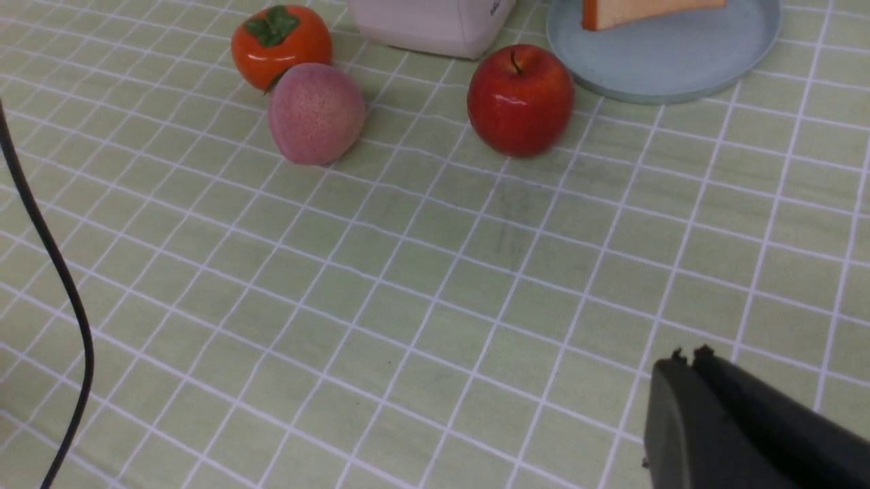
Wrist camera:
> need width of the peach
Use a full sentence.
The peach measures 0.077 m across.
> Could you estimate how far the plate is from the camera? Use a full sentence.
The depth of the plate is 0.514 m.
